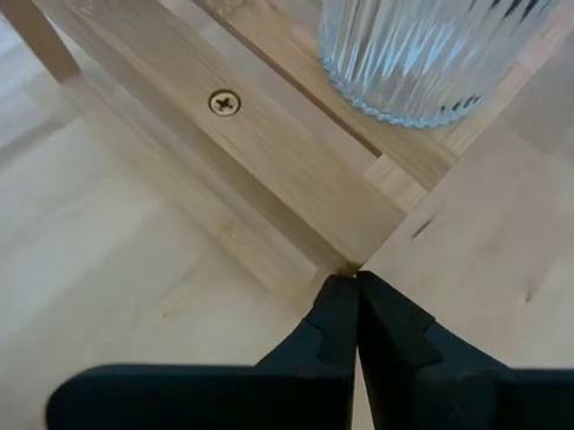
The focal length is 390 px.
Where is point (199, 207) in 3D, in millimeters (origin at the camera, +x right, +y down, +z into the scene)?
(-61, -5, 276)

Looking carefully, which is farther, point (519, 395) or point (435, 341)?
point (435, 341)

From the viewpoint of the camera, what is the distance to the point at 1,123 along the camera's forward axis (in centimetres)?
28.9

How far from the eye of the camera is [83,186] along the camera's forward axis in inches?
10.91

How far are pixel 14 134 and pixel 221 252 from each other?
6.70 inches

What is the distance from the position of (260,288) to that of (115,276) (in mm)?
94

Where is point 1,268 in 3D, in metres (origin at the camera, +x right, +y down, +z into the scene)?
(-0.180, 0.034, 0.257)

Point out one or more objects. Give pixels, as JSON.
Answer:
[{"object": "ribbed clear vase", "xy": [431, 54]}]

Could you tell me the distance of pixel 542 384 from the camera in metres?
0.03

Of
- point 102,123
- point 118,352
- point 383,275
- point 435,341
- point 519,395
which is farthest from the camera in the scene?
point 102,123

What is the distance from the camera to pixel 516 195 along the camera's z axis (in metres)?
0.29

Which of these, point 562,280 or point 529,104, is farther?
point 529,104

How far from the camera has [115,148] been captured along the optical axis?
28.8 cm

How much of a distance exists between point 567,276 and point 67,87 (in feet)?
1.32

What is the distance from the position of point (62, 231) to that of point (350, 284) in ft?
0.78

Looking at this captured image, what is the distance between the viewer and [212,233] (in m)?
0.27

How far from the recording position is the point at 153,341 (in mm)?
248

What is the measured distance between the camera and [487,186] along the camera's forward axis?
295 mm
